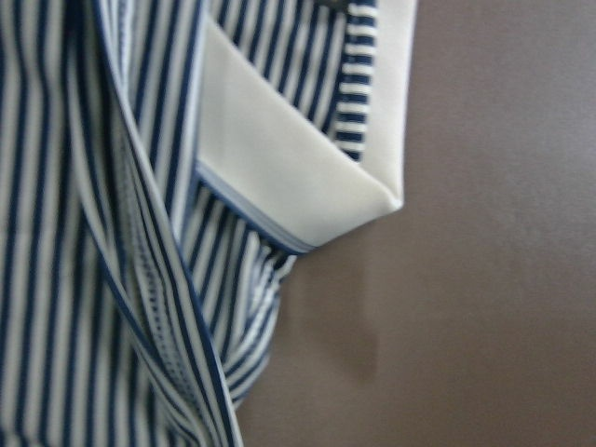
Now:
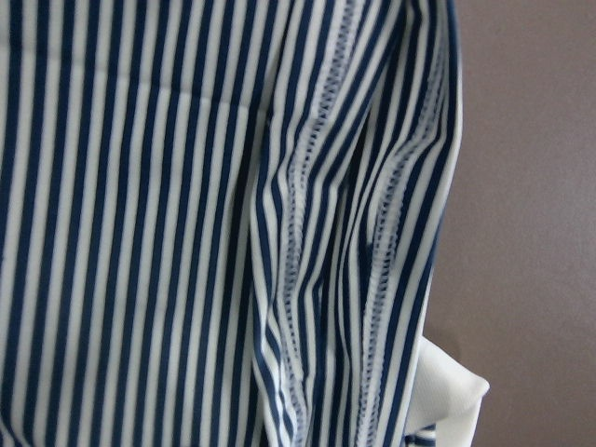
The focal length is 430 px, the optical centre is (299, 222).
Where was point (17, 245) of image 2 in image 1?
out of view
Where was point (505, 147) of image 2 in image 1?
out of view
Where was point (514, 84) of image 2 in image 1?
out of view
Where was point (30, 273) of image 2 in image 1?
out of view
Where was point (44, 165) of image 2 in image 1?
out of view
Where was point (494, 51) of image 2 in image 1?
out of view
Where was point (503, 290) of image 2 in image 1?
out of view
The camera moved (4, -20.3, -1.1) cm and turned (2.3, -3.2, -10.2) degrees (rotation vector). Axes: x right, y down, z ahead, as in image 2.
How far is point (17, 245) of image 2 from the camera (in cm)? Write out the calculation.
In image 1: out of view, so can't triangulate
Depth ~ 12.3 cm
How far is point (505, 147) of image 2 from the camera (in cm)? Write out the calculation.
In image 1: out of view, so can't triangulate
Depth ~ 17.5 cm
